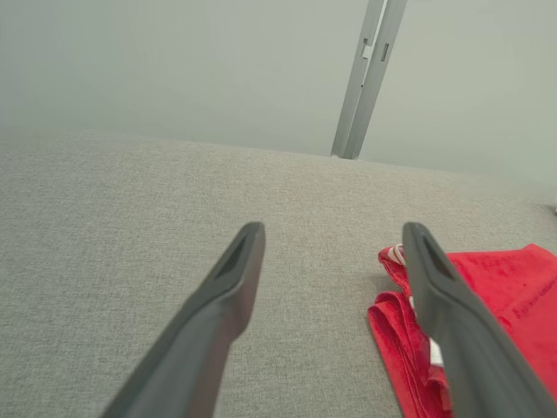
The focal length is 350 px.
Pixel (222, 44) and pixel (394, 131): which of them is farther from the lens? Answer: Pixel (394, 131)
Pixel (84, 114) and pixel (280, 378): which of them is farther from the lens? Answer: Pixel (84, 114)
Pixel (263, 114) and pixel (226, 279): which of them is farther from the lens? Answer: Pixel (263, 114)
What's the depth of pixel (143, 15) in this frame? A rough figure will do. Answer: 638 millimetres
